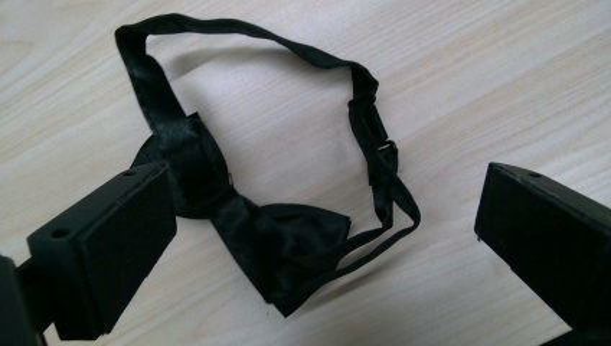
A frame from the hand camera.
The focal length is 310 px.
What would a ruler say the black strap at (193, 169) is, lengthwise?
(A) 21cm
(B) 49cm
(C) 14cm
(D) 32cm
(C) 14cm
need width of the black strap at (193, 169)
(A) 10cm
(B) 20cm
(A) 10cm
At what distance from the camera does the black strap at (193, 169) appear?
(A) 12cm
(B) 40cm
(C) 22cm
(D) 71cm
(A) 12cm
